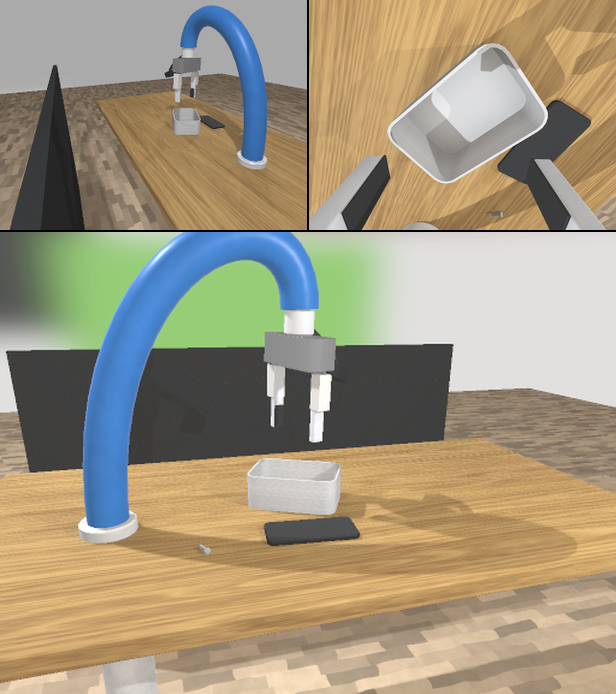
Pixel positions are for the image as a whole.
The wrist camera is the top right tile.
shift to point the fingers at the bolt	right 0.075 m / down 0.230 m
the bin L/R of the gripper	right
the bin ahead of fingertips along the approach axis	0.129 m
